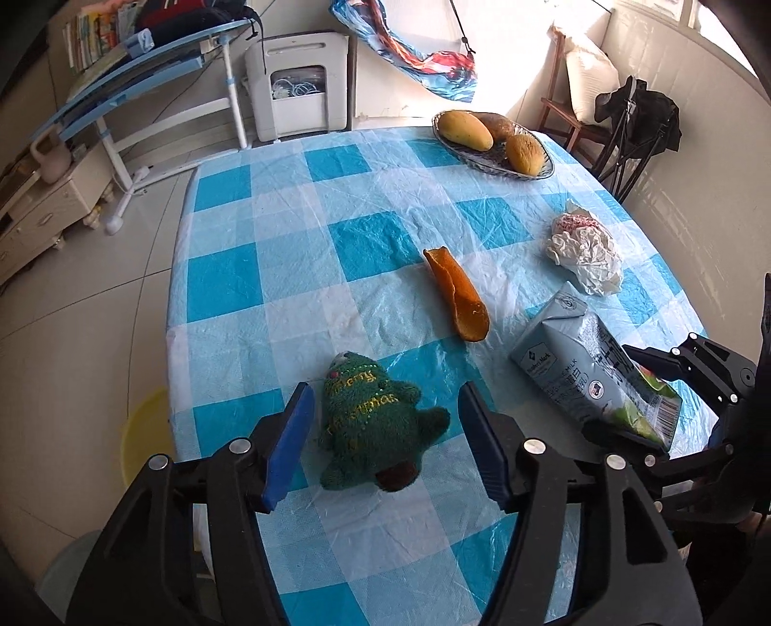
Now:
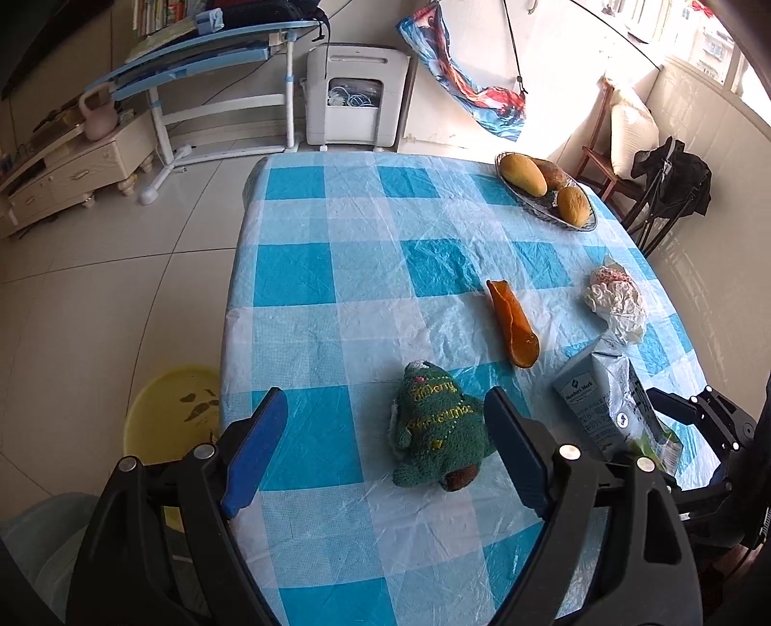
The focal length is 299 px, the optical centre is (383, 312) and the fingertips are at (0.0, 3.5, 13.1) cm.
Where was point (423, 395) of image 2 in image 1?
[335, 391]
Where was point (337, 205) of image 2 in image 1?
[262, 202]
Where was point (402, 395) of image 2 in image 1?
[324, 393]
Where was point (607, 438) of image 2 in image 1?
[582, 411]
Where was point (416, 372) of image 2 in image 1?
[335, 366]
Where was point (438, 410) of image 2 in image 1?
[349, 406]
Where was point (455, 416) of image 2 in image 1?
[369, 410]
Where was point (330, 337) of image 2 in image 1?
[260, 340]
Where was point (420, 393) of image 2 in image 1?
[333, 390]
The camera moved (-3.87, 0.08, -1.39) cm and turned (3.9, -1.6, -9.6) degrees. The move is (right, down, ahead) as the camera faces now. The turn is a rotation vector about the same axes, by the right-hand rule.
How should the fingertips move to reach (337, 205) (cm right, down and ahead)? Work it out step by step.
In image 1: (262, 202)
Lens distortion: too large to triangulate
Depth ≈ 24.7 cm
Right of the camera ≈ -4.1 cm
Down from the camera ≈ -9.3 cm
From the fingertips = (right, down, depth) − fingertips = (-4.1, -9.3, 24.7) − (0.0, 3.5, 13.1) = (-4.1, -12.8, 11.6) cm
If I closed now, would that point be between the fingertips? no
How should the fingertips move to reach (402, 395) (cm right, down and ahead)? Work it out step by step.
In image 1: (324, 393)
Lens distortion: small
Corrected for the turn = (324, 393) rotated by (-3.9, 1.6, 9.6) degrees = (317, 404)
Shift in x = 317 − 402 = -85 px
Pixels from centre = 317 − 383 = -66 px
Depth = (focal length × move right − pixels from centre × move ahead) / shift = (299 × (-3.87) − (-66) × (-1.39)) / (-85) = (-1157.13 − 91.74) / (-85) = -1248.87 / (-85) = 14.7 cm
Right of the camera = (x − centre x) × depth / focal length = (402 − 383) × 14.7 / 299 = 0.9 cm
Down from the camera = (y − centre y) × depth / focal length = (395 − 312) × 14.7 / 299 = 4.1 cm
From the fingertips = (right, down, depth) − fingertips = (0.9, 4.1, 14.7) − (0.0, 3.5, 13.1) = (0.9, 0.6, 1.6) cm
If I closed now, would that point be between the fingertips? maybe
